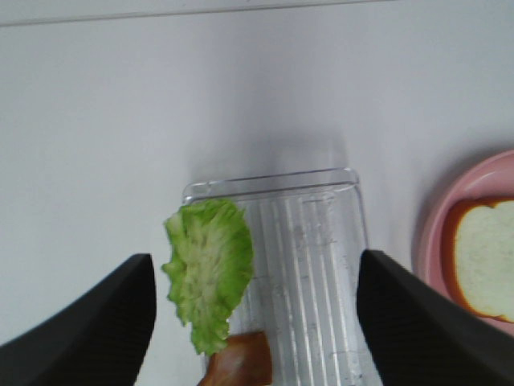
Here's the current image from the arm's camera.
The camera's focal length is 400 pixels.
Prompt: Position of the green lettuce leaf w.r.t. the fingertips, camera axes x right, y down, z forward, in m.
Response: -0.035, 0.041, 0.184

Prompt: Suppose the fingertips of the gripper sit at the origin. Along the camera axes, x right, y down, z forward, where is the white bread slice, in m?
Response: 0.181, 0.034, 0.203

